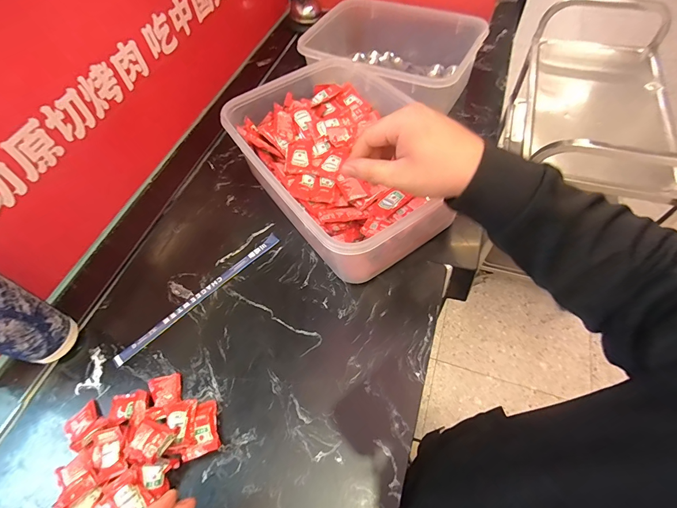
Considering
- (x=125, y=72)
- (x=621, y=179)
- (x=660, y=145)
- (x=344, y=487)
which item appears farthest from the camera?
(x=660, y=145)

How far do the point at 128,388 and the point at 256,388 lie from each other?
0.16m

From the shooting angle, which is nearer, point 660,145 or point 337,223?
point 337,223

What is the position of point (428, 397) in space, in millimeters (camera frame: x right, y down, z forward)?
(379, 601, 1473)

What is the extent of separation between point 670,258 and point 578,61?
1656 mm

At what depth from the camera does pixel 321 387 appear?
1.362 feet

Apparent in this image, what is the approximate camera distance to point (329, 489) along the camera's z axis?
36.2 centimetres

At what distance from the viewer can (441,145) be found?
0.31 meters

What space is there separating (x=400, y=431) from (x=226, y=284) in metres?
0.29

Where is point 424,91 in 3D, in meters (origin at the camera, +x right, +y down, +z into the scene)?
(0.142, -0.269, 0.580)

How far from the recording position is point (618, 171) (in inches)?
40.26

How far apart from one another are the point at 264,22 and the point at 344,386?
36.31 inches

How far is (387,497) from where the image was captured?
355 millimetres

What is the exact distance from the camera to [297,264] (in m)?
0.51

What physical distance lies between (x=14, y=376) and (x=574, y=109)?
183.1 centimetres

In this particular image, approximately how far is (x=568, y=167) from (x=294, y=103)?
938 mm

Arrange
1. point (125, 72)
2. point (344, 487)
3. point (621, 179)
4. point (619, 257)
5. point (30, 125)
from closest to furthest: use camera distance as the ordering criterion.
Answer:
point (619, 257)
point (344, 487)
point (30, 125)
point (125, 72)
point (621, 179)

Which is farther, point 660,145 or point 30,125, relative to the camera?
point 660,145

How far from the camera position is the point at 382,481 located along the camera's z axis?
0.36 metres

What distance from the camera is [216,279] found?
50.3 centimetres

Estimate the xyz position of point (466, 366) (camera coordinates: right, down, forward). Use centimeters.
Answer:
(55.7, 49.0, 152.4)

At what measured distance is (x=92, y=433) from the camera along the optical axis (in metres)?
0.39

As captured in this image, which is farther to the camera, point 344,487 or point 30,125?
point 30,125
